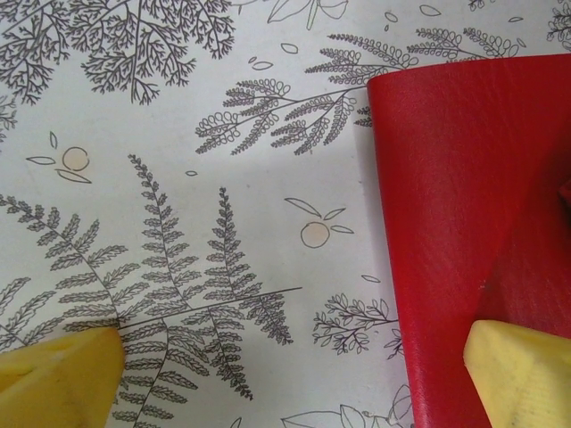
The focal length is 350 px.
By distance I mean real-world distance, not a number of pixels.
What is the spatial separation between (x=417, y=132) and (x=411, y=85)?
13 mm

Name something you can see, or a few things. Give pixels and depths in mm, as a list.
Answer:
- fern-printed tablecloth (178, 134): 103 mm

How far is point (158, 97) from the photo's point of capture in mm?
104

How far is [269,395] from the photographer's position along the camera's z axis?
101 mm

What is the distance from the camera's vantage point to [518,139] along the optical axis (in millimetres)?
95

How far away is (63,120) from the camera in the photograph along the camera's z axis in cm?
10.1

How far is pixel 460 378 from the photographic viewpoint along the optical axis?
9.3 centimetres

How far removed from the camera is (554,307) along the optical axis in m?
0.093

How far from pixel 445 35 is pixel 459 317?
0.289 ft

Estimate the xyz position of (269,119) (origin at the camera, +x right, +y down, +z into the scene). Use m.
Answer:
(-0.006, -0.029, 0.106)

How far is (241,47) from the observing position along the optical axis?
10.6 centimetres

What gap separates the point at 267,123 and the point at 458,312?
3.00 inches

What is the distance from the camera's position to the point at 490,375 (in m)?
0.084

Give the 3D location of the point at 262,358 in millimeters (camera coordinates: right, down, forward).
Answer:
(-8, 42, 101)

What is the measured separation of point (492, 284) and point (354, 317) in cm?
3.9
